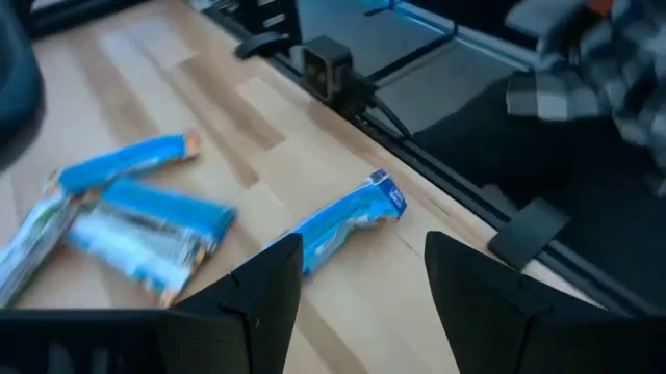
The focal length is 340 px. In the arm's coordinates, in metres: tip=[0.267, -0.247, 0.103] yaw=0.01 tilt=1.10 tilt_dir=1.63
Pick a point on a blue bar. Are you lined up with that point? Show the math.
Blue bar: at (343, 220)
Going straight down, the gripper lands at: (372, 355)
Error right in the picture: about -0.013 m
Error up in the picture: about 0.076 m
Picture right, in the arm's axes = (cos(yaw), sin(yaw)) = (cos(0.01), sin(0.01)) = (1.000, 0.010)
Picture up, in the arm's axes = (-sin(yaw), cos(yaw)) = (-0.010, 1.000)
Move = error right * picture right + error up * picture up = -0.013 * (1.000, 0.010) + 0.076 * (-0.010, 1.000) = (-0.014, 0.076) m
Goal = tip + move = (0.267, -0.247) + (-0.014, 0.076) = (0.253, -0.171) m
Distance to move = sqrt((-0.014)^2 + 0.076^2) = 0.077 m
Lined up (within 0.02 m)? 0.077 >= 0.02, so no
